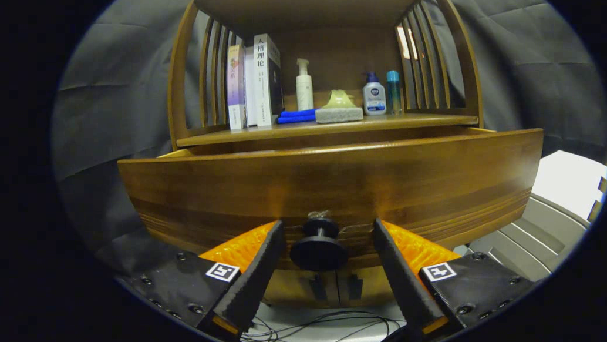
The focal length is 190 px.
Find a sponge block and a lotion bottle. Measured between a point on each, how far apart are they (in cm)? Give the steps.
Sponge block: pixel (326, 114), depth ≈ 27.6 cm
Lotion bottle: pixel (303, 79), depth ≈ 47.5 cm
Difference across the image ≈ 17.0 cm
Depth difference = 47.5 - 27.6 = 19.9 cm
Straight-line distance = √(difference across the image² + depth difference²) = √(17.0² + 19.9²) = 26.2 cm
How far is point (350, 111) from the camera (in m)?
0.275
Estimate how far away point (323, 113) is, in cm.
28.0
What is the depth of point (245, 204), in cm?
14.2
